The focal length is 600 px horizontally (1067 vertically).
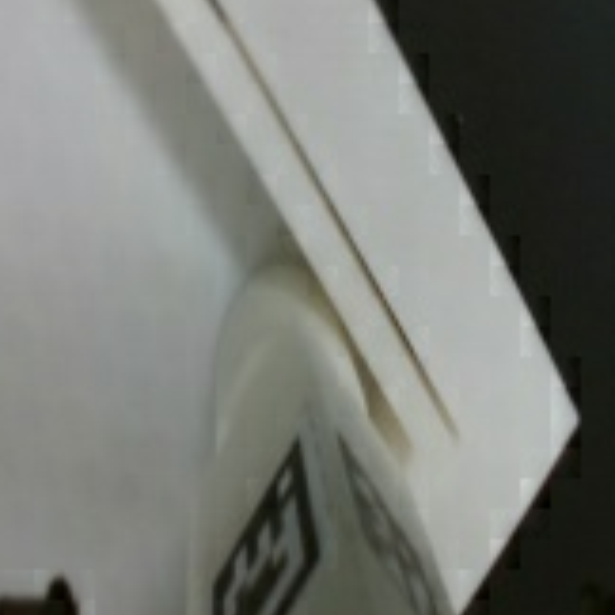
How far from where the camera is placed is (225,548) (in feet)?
0.326

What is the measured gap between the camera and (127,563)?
0.525ft

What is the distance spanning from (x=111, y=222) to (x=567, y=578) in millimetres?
144

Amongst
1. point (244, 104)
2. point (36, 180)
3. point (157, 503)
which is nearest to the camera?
point (244, 104)

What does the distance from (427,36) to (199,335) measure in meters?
0.070

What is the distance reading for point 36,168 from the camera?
13.7 centimetres

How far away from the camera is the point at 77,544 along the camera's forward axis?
157 millimetres

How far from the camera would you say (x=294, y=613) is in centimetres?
7.7

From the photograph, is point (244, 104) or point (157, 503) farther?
point (157, 503)

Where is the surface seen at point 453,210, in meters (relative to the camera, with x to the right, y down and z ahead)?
(0.030, -0.011, 0.125)

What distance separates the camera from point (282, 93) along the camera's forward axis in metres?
0.115

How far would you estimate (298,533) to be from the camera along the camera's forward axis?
3.33 inches

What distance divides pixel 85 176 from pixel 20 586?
0.066m

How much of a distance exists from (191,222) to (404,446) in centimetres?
5.9

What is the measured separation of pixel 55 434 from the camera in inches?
5.91

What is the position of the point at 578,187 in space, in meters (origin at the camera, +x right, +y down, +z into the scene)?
(0.071, -0.018, 0.161)

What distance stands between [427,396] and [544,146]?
55mm

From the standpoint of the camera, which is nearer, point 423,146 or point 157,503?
point 423,146

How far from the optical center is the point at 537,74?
0.154 m

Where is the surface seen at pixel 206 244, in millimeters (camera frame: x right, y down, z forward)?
(-25, -9, 147)

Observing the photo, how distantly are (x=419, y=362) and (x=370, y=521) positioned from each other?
0.050 m

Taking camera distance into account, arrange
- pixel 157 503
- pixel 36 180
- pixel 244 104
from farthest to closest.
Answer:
pixel 157 503 > pixel 36 180 > pixel 244 104
